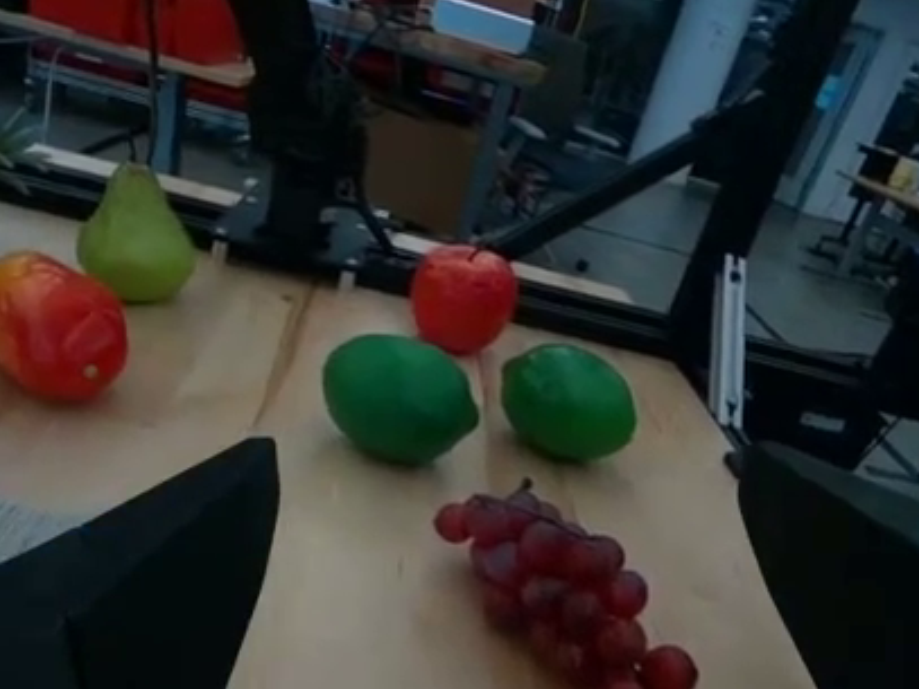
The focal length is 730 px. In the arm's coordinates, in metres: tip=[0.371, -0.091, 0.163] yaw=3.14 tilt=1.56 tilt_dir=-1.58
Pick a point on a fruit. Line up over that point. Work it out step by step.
Fruit: at (394, 382)
Going straight down, the gripper lands: below the picture
Offset right in the picture ≈ -0.015 m
Offset up in the picture ≈ 0.260 m
Picture right, in the arm's axes = (cos(yaw), sin(yaw)) = (cos(3.14), sin(3.14)) = (-1.000, 0.002)
Picture up, in the arm's axes = (-sin(yaw), cos(yaw)) = (-0.002, -1.000)
Move = offset right × picture right + offset up × picture up = -0.015 × (-1.000, 0.002) + 0.260 × (-0.002, -1.000) = (0.014, -0.260) m
Target = tip + move = (0.371, -0.091) + (0.014, -0.260) = (0.385, -0.351) m
Length of the move = √(0.014² + (-0.260)²) = 0.260 m
Already lined up (within 0.02 m)? 0.260 ≥ 0.02, so no
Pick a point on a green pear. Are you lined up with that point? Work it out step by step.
Green pear: at (132, 247)
Going straight down, the gripper lands: below the picture
Offset right in the picture ≈ -0.201 m
Offset up in the picture ≈ 0.374 m
Picture right, in the arm's axes = (cos(yaw), sin(yaw)) = (cos(3.14), sin(3.14)) = (-1.000, 0.002)
Picture up, in the arm's axes = (-sin(yaw), cos(yaw)) = (-0.002, -1.000)
Move = offset right × picture right + offset up × picture up = -0.201 × (-1.000, 0.002) + 0.374 × (-0.002, -1.000) = (0.200, -0.374) m
Target = tip + move = (0.371, -0.091) + (0.200, -0.374) = (0.571, -0.465) m
Length of the move = √(0.200² + (-0.374)²) = 0.424 m
Lined up (within 0.02 m)? 0.424 ≥ 0.02, so no
